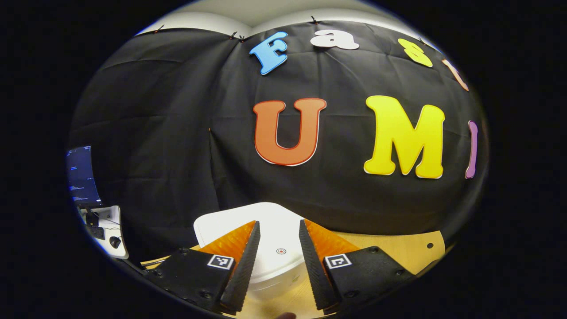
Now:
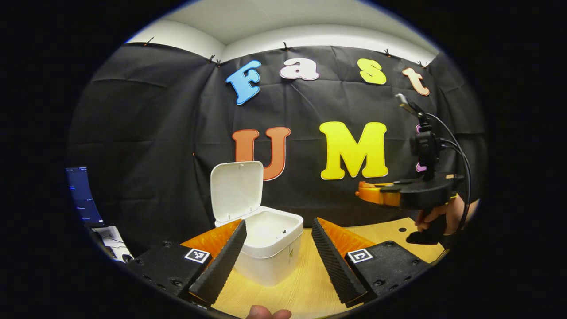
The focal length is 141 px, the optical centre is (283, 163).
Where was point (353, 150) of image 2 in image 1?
[408, 137]
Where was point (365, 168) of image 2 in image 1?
[420, 164]
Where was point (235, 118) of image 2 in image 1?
[258, 89]
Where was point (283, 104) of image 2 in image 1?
[316, 73]
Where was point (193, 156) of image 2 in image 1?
[208, 131]
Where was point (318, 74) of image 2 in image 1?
[357, 45]
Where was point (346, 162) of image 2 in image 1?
[399, 153]
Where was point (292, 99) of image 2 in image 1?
[328, 68]
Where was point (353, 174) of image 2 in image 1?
[405, 171]
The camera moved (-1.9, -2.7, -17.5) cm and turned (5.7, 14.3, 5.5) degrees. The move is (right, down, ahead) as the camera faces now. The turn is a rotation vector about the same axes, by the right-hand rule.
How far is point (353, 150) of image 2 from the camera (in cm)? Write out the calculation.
Same point in image 1: (408, 137)
Lens distortion: too large to triangulate
Depth by eye: about 59.0 cm
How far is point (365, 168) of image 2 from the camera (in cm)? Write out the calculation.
Same point in image 1: (420, 164)
Lens distortion: too large to triangulate
Depth by eye: about 58.2 cm
